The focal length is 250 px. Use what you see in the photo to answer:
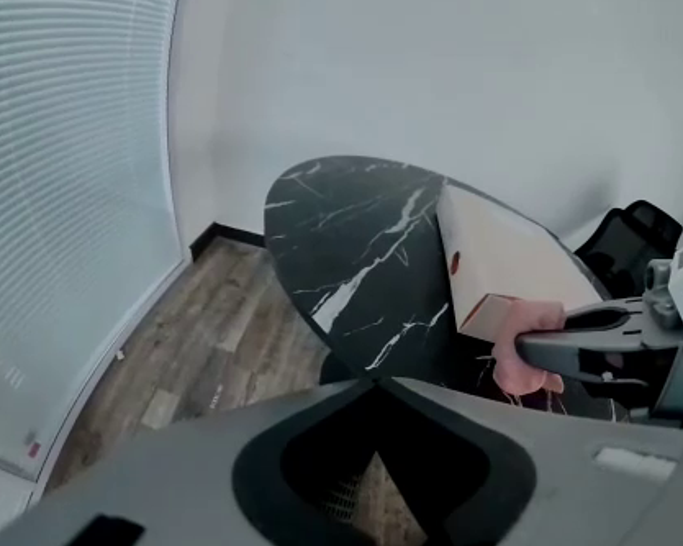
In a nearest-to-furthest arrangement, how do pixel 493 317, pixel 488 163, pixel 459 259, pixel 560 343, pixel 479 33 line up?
pixel 560 343, pixel 493 317, pixel 459 259, pixel 479 33, pixel 488 163

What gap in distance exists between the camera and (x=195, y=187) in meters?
1.068

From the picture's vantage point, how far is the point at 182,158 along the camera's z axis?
0.909m

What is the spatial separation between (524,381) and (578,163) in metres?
1.316

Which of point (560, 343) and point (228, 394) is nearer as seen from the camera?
point (560, 343)

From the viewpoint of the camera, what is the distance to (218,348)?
91.9 centimetres

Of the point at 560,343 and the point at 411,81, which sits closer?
the point at 560,343

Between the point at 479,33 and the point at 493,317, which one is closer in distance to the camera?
the point at 493,317

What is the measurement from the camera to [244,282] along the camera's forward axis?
1195 millimetres

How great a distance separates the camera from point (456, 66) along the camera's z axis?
0.702 meters

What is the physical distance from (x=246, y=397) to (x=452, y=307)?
0.808m

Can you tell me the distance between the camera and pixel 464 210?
34.3cm

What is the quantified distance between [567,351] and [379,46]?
1080 millimetres

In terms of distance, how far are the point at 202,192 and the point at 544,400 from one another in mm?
1389

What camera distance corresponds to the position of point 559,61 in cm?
56.7

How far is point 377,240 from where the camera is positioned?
340 mm

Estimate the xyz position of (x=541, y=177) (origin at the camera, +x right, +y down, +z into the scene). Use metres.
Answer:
(0.939, -0.446, 0.896)

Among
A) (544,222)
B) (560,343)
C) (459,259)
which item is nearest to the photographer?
(560,343)

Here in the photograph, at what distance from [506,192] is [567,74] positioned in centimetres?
61.4

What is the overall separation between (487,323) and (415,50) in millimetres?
1018

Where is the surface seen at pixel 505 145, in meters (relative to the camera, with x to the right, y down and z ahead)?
(0.700, -0.555, 0.849)

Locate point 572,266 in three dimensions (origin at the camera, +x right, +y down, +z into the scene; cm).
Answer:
(37.8, -0.4, 30.6)

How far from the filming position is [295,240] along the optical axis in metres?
0.300
